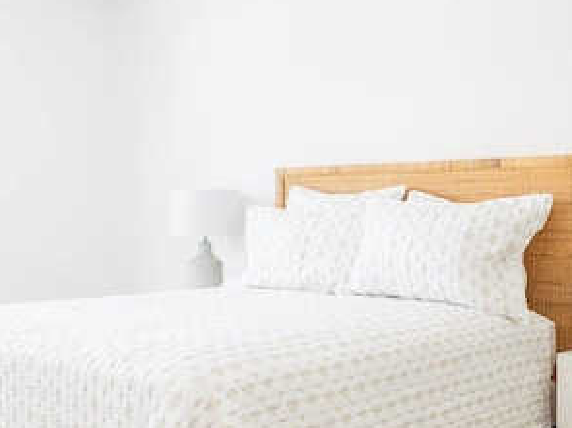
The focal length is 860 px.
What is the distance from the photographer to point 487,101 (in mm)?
4006

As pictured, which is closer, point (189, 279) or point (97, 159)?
point (189, 279)

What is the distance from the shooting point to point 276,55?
4830 millimetres

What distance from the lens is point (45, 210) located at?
5.34 metres

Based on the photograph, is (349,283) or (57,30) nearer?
(349,283)

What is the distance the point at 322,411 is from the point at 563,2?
7.40 ft

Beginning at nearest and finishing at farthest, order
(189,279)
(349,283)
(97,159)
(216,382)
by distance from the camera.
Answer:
(216,382), (349,283), (189,279), (97,159)

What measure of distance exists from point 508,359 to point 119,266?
123 inches

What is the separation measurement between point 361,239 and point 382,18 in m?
1.21

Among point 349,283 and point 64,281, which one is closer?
point 349,283

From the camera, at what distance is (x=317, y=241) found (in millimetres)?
3929

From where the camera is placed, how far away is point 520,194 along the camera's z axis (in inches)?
151

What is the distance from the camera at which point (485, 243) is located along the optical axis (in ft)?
11.4

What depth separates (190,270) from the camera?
477cm

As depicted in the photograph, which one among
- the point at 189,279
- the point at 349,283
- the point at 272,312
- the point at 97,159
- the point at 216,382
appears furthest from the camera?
the point at 97,159

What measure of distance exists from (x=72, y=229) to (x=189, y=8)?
5.26 ft

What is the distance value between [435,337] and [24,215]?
3163mm

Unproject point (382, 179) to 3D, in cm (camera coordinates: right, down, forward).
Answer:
(46, -17, 427)

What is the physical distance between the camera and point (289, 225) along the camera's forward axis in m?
4.07

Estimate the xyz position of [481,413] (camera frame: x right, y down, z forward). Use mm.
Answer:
(658, 682, 3049)

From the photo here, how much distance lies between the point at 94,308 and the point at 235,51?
2.40 m

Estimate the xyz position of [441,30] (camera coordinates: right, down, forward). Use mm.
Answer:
(713, -862, 4155)

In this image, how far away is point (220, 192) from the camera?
4773mm
